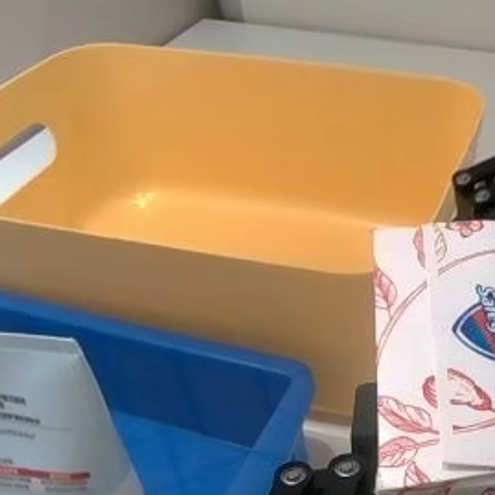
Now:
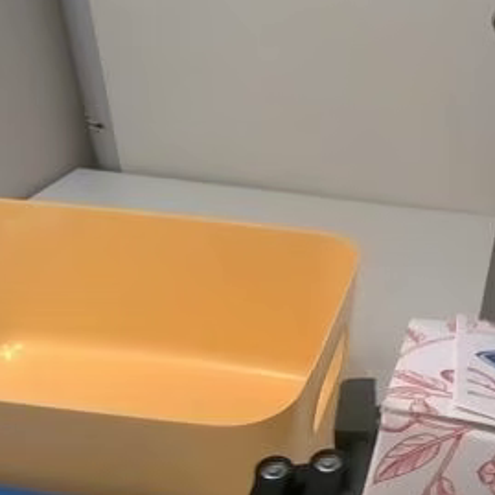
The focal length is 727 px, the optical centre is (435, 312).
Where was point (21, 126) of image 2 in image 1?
out of view
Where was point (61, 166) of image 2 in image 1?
[186, 18]
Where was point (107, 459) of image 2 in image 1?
[231, 302]
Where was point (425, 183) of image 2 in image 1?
out of view
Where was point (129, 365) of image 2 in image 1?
[253, 215]
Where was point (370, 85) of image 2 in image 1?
out of view
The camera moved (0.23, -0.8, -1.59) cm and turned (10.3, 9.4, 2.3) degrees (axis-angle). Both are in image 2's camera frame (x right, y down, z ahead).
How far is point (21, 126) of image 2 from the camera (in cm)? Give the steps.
Same point in image 1: out of view, so can't triangulate
Estimated depth ≈ 68.1 cm
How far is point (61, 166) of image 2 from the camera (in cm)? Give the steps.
Same point in image 1: (186, 18)
Lens distortion: small
Without the rotation = (186, 18) rotated by (-10.3, -9.4, -2.3) degrees = (52, 159)
Parallax in x = 52 - 61 = -9 px, too small to triangulate
Estimated depth ≈ 75.2 cm
